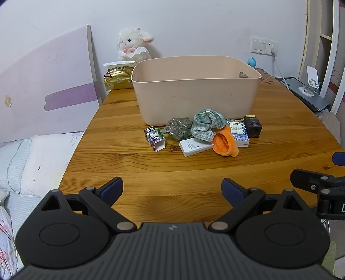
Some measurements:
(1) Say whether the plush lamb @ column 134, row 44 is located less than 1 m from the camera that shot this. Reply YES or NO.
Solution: YES
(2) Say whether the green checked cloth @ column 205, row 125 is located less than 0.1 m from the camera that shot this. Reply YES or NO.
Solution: NO
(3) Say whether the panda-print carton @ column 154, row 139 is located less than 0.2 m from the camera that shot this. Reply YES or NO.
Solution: NO
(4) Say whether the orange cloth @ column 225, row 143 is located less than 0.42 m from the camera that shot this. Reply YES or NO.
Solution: YES
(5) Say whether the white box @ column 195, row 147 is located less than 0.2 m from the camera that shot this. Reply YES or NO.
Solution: NO
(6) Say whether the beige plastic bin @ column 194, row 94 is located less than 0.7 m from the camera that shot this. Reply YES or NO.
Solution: YES
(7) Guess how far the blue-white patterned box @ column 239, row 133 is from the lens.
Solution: 0.322 m
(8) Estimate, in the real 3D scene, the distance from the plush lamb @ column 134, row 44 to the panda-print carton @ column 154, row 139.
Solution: 0.482 m
